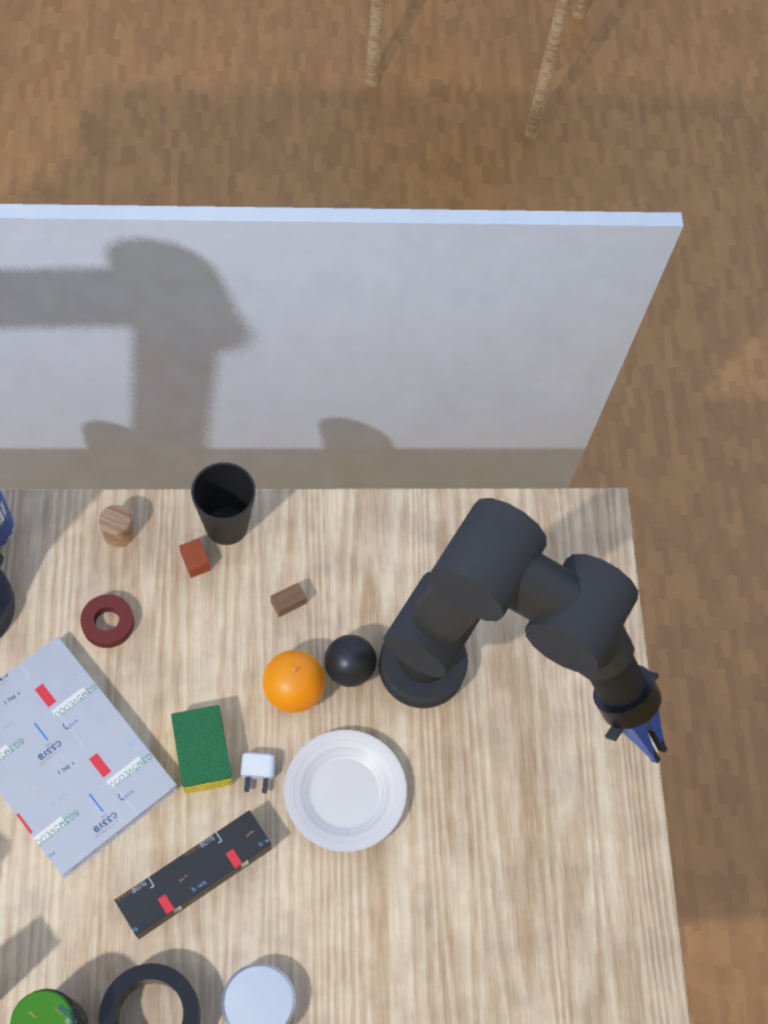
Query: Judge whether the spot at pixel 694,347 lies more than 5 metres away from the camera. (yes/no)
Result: No
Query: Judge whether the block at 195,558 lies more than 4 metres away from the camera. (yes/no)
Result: No
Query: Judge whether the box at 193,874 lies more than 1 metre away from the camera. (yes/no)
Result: Yes
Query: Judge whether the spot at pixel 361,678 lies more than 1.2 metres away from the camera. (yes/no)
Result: Yes
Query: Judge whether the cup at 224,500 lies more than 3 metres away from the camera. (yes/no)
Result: No
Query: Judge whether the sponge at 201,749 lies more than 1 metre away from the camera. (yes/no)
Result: Yes
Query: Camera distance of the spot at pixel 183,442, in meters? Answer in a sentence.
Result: I'd say 2.14 metres.
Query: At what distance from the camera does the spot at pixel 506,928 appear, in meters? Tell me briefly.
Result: Looks like 1.64 metres.
